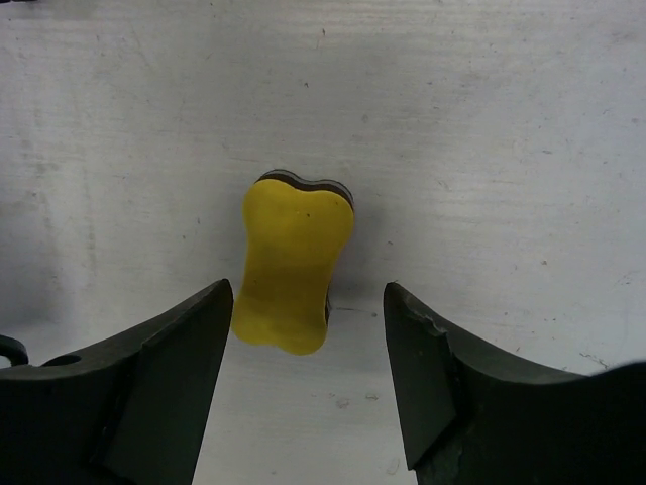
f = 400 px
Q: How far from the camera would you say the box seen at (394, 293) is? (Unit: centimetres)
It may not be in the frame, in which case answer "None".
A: None
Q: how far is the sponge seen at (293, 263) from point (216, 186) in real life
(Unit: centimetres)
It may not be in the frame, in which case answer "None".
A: 4.5 centimetres
